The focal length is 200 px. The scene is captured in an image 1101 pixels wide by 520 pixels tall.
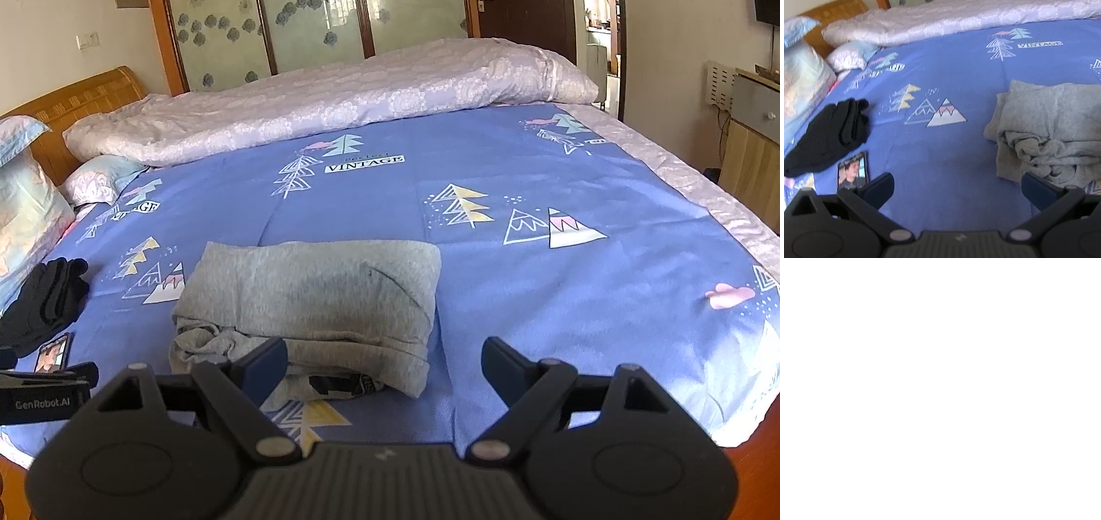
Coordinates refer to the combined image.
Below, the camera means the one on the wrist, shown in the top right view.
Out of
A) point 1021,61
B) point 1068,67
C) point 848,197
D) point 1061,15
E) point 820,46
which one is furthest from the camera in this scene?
point 820,46

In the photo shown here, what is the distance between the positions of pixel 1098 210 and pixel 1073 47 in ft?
2.31

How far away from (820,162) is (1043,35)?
0.86m

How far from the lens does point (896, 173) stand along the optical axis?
367 mm

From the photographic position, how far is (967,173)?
32.3cm

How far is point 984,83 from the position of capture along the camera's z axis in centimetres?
51.9

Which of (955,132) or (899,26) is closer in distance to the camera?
(955,132)

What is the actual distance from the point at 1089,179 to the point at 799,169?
0.60 meters

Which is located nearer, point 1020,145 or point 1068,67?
point 1020,145

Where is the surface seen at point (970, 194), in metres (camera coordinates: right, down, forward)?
(0.040, 0.097, 0.292)

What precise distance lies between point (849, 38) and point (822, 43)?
0.817 feet

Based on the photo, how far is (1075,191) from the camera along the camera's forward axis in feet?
0.26

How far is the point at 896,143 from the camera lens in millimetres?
434

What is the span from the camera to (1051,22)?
30.18 inches

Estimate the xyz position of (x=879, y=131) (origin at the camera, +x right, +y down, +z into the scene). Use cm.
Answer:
(-15.5, 0.6, 48.6)

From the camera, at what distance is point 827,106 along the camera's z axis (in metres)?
0.48

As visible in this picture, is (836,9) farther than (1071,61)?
Yes

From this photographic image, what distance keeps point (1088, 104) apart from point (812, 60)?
99.8cm

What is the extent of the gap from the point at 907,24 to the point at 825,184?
102.9 centimetres

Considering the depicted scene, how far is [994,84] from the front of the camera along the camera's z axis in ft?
1.66

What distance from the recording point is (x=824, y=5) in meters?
1.18

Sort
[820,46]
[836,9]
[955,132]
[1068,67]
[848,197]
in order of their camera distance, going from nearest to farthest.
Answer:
[848,197]
[955,132]
[1068,67]
[820,46]
[836,9]

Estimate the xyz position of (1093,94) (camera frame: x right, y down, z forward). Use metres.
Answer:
(0.227, -0.053, 0.244)
